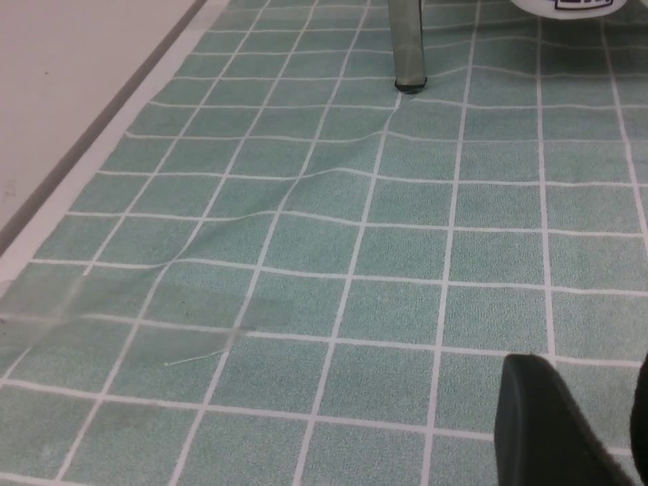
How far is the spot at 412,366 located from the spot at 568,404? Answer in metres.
0.172 m
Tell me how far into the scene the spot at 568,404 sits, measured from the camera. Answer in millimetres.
91 mm
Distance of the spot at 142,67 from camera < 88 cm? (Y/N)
Y
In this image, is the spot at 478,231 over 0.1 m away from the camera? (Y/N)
Y
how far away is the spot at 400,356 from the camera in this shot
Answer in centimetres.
26.5 cm
